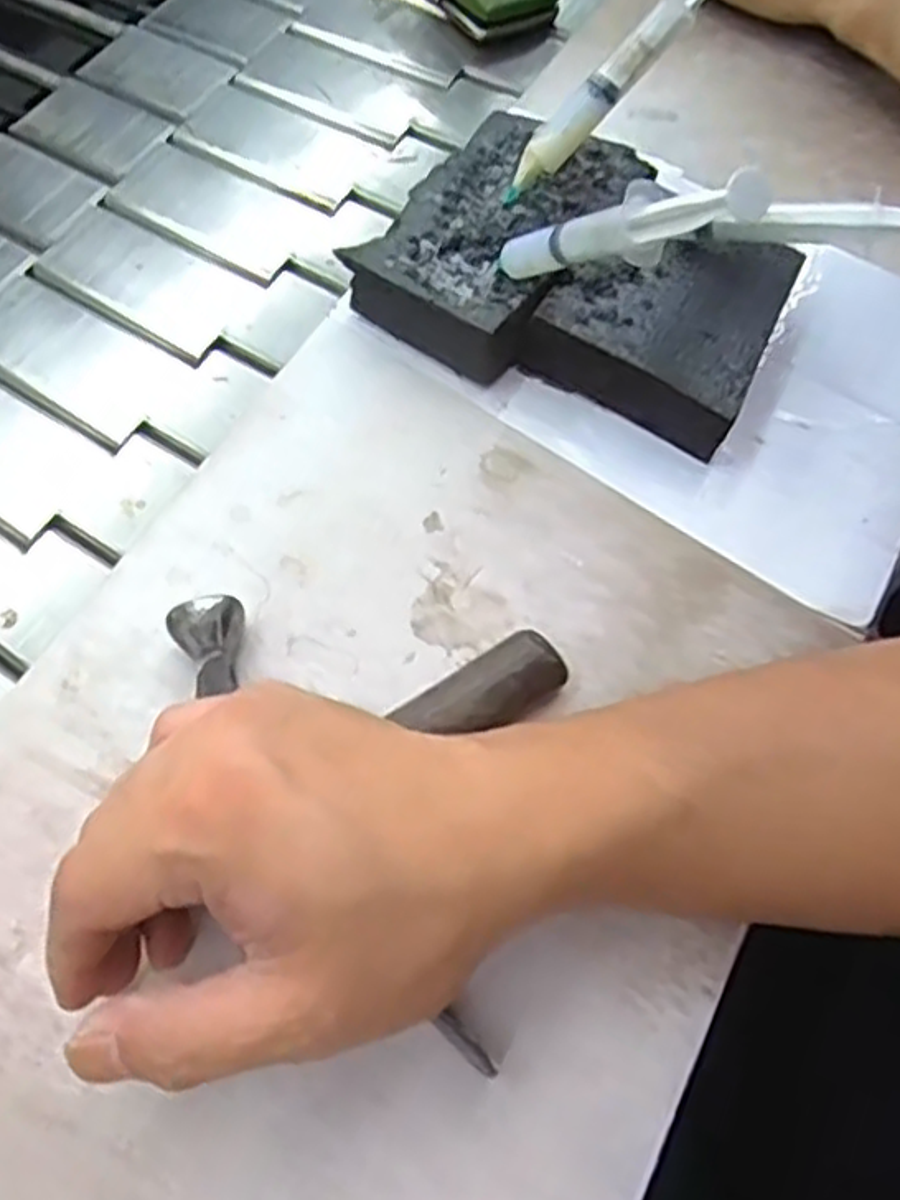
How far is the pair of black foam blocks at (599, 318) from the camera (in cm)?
41.7
